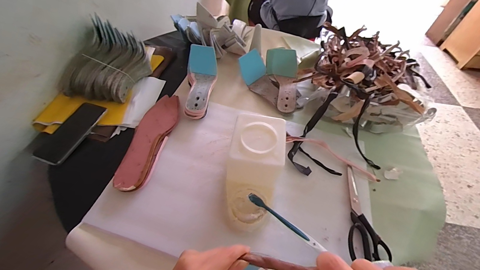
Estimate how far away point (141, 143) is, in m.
0.47
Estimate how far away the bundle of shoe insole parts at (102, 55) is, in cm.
57.7
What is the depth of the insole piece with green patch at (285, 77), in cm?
61.0
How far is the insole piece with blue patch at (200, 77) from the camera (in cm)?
56.9
